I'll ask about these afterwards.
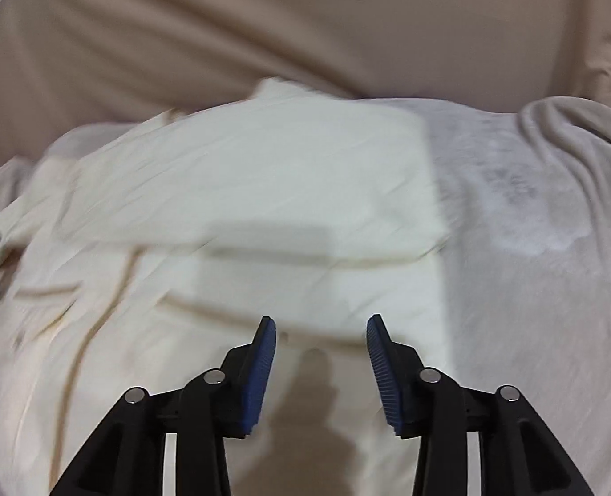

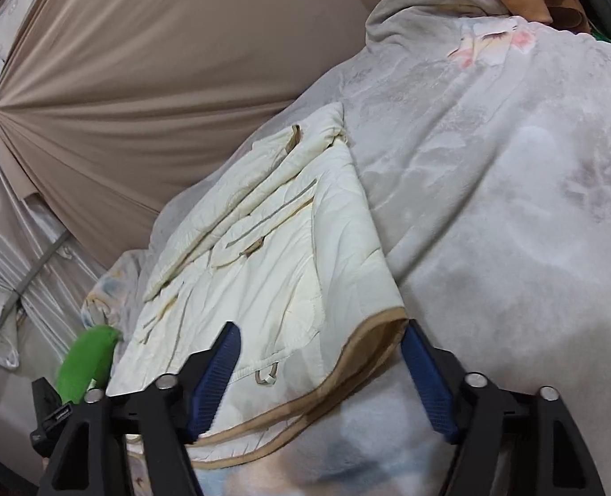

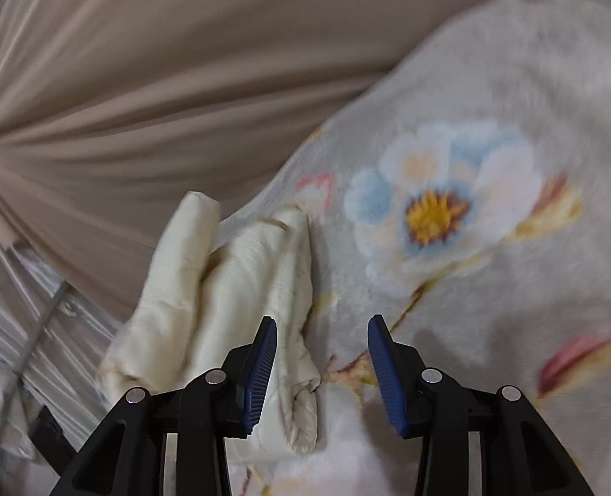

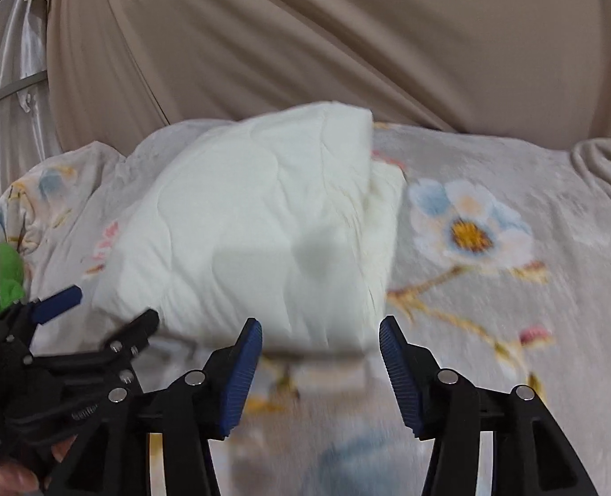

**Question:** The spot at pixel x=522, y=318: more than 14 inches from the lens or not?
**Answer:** Nope.

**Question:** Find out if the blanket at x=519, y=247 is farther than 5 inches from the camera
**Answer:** Yep.

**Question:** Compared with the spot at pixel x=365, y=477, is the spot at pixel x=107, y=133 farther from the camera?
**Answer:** Yep.

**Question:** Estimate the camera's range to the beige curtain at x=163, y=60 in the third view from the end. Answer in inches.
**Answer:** 21

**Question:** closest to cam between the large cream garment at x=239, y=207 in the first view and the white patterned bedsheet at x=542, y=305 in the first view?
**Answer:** white patterned bedsheet

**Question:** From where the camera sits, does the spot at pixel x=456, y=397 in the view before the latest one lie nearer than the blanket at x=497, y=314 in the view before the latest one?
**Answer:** Yep.

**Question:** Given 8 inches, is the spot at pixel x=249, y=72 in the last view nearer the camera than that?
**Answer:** Nope.

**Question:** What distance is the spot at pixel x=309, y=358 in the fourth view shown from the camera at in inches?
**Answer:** 8

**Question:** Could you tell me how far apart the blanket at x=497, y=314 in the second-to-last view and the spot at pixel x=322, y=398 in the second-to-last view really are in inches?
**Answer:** 5

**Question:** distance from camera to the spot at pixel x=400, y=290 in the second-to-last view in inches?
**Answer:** 7

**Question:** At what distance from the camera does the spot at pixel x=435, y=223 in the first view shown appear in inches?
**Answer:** 9

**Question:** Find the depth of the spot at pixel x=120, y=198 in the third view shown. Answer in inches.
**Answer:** 19

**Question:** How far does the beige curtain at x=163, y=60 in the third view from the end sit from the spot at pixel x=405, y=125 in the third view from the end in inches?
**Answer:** 26

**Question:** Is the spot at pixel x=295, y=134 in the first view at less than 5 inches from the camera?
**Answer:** Nope.

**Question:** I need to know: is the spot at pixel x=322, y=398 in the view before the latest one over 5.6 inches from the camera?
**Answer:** Yep.

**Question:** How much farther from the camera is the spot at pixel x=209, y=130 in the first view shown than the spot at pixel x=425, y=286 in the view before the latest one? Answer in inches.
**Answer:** 6

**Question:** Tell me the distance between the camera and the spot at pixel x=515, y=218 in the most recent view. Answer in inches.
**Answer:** 11

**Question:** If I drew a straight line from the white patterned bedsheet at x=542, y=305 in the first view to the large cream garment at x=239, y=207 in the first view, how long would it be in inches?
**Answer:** 11

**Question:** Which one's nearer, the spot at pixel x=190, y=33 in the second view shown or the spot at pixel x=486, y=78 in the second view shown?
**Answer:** spot at pixel x=486, y=78 in the second view shown

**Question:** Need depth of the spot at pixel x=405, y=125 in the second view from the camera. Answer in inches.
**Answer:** 11

